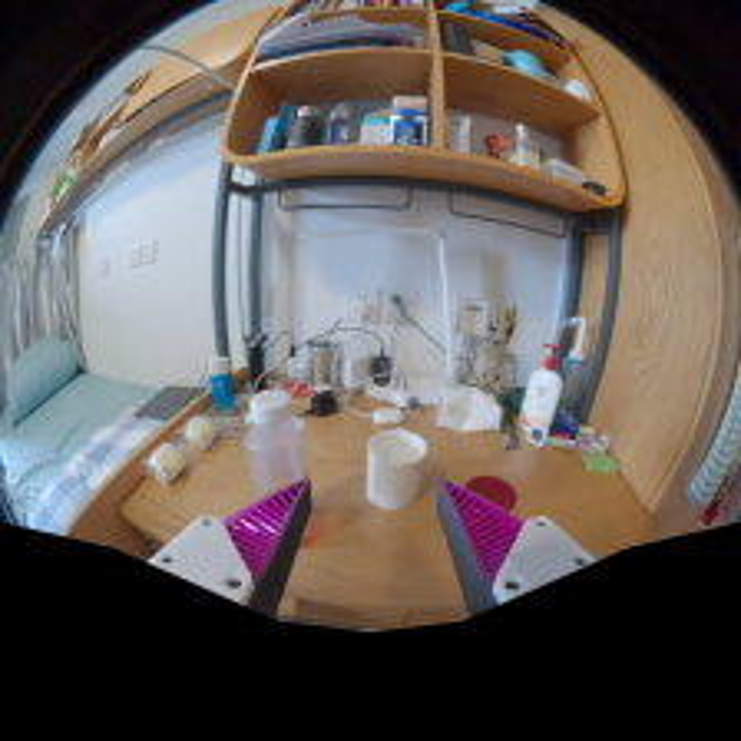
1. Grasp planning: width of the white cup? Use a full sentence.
A grasp on the white cup requires a jaw opening of about 7.1 cm.
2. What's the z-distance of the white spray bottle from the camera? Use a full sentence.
The white spray bottle appears at a camera distance of 50.7 cm.
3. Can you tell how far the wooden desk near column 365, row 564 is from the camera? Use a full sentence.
Looking through the camera, the wooden desk is about 27.8 cm away.
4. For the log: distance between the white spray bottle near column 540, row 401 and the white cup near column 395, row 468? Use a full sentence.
In the real scene, the white spray bottle and the white cup are separated by 36.2 cm, point to point.
